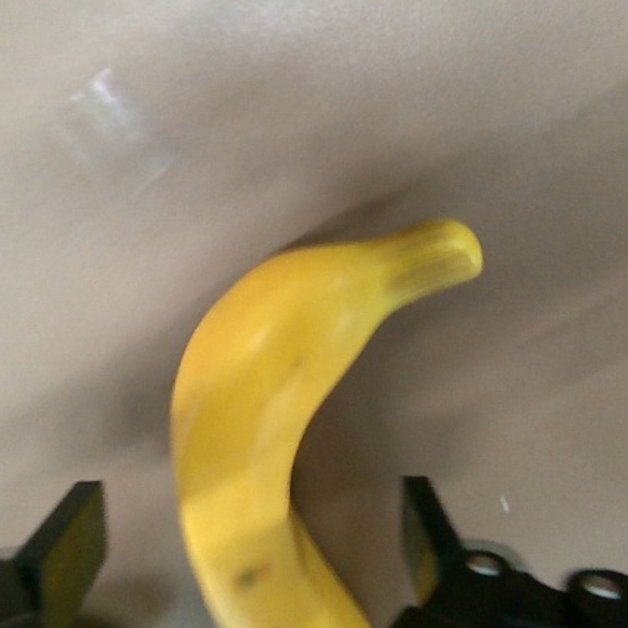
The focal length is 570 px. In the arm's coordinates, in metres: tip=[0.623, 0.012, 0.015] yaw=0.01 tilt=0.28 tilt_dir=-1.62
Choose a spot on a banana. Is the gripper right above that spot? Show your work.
Banana: pixel (268, 352)
Spot straight below the gripper: (255, 496)
Gap right in the picture ≈ 0.006 m
Gap up in the picture ≈ 0.052 m
Picture right, in the arm's axes = (cos(yaw), sin(yaw)) = (cos(0.01), sin(0.01)) = (1.000, 0.010)
Picture up, in the arm's axes = (-sin(yaw), cos(yaw)) = (-0.010, 1.000)
Move = gap right × picture right + gap up × picture up = 0.006 × (1.000, 0.010) + 0.052 × (-0.010, 1.000) = (0.005, 0.052) m
Goal = tip + move = (0.623, 0.012) + (0.005, 0.052) = (0.628, 0.064) m
Length of the move = √(0.005² + 0.052²) = 0.052 m
Lined up (within 0.02 m)? 0.052 ≥ 0.02, so no
